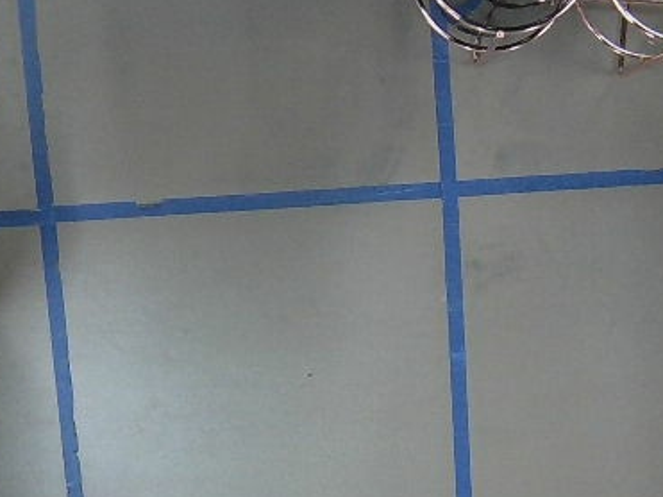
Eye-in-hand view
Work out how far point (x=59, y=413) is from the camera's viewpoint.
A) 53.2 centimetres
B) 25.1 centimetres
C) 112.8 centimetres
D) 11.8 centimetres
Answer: A) 53.2 centimetres
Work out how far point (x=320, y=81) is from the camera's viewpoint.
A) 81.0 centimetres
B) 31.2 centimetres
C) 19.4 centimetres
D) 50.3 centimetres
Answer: D) 50.3 centimetres
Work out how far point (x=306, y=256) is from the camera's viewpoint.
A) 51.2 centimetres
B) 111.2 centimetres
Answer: A) 51.2 centimetres
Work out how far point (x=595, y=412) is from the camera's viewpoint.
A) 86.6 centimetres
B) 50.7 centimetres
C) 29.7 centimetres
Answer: B) 50.7 centimetres
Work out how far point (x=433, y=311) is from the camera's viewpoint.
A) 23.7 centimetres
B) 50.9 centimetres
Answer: B) 50.9 centimetres
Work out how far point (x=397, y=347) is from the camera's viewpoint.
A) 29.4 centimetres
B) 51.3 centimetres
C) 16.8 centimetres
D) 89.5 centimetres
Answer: B) 51.3 centimetres
